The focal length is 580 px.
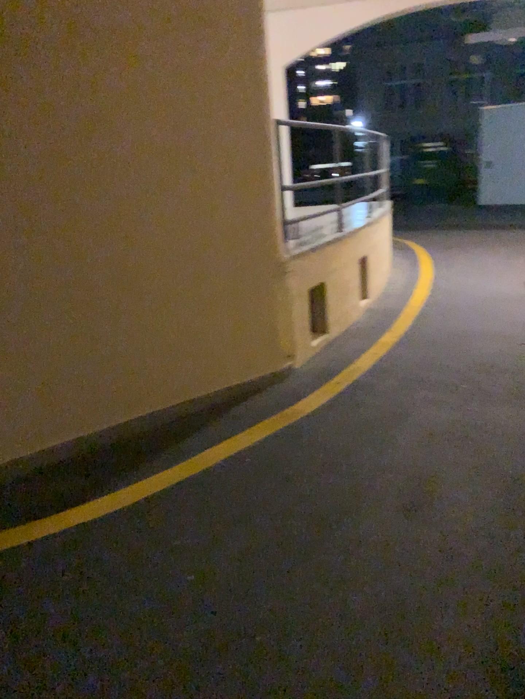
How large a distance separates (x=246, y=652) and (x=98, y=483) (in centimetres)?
134

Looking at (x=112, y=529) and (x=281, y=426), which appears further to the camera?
(x=281, y=426)

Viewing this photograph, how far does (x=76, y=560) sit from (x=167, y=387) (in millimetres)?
1525

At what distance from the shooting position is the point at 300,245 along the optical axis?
495cm

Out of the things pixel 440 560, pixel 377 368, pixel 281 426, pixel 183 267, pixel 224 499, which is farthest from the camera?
pixel 377 368

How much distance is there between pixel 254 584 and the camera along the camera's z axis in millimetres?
2143

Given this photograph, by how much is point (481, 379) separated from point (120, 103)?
2.80 metres

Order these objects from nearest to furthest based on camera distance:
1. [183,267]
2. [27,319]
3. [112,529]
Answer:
[112,529]
[27,319]
[183,267]

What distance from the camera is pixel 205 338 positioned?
3.90m

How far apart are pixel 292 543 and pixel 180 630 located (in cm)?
58

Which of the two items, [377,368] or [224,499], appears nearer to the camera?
[224,499]

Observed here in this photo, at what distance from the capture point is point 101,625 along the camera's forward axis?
6.59 feet

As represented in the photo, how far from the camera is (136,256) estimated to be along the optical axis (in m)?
3.45

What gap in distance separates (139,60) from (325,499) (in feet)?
8.38

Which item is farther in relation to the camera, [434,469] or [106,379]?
[106,379]

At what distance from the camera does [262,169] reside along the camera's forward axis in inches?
157

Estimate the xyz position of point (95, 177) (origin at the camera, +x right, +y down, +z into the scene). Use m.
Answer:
(-0.91, -0.90, 3.18)

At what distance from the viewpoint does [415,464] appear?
2.86m

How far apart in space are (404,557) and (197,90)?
2854 millimetres

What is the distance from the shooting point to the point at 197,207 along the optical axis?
3.68m

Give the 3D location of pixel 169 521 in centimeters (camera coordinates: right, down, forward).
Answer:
(-41, 79, 256)

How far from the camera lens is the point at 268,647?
1864 mm

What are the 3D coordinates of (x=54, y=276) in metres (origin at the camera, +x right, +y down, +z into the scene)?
(-1.11, -0.36, 3.12)
